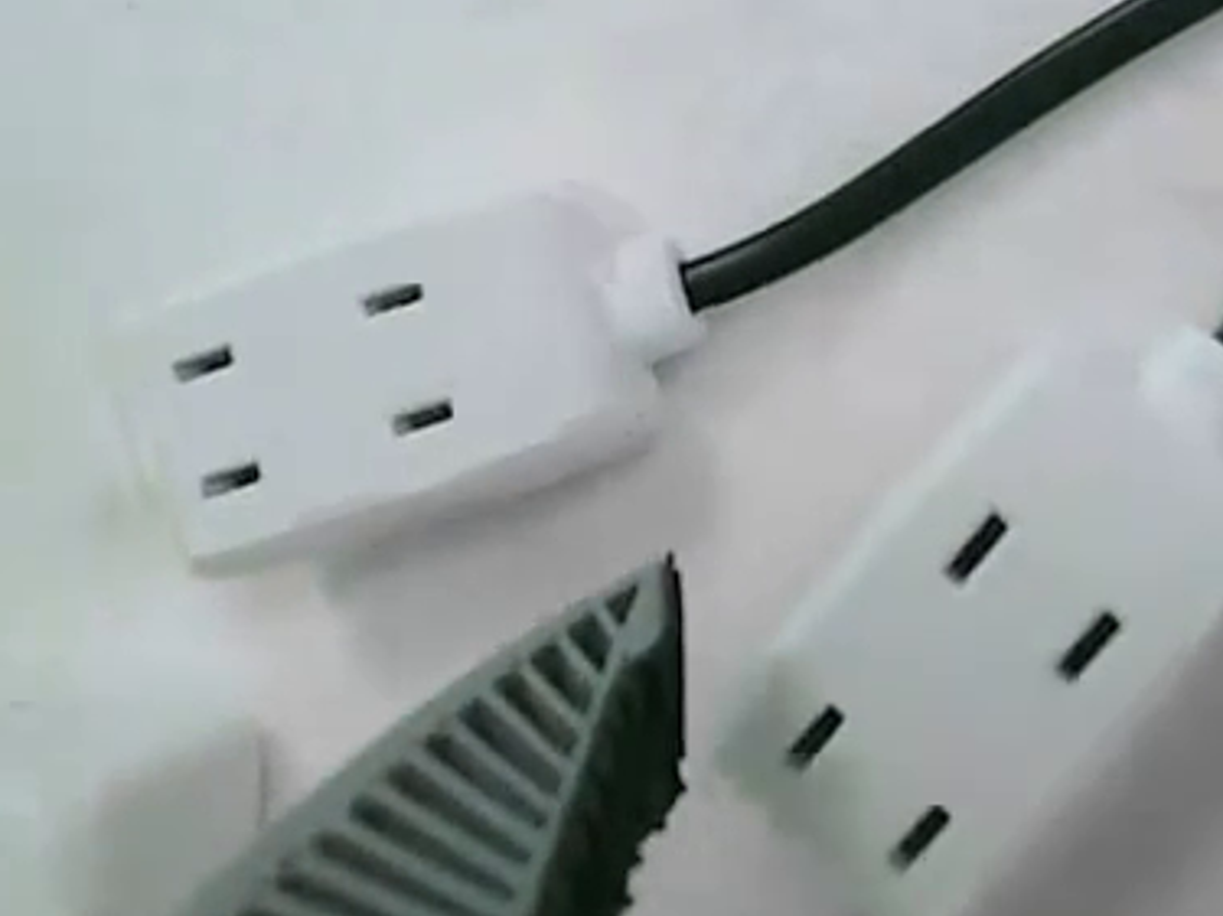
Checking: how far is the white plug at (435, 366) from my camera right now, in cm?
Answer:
14.7 cm.
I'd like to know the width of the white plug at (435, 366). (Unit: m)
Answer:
0.029 m.
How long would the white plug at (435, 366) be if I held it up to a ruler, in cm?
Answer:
5.8 cm.
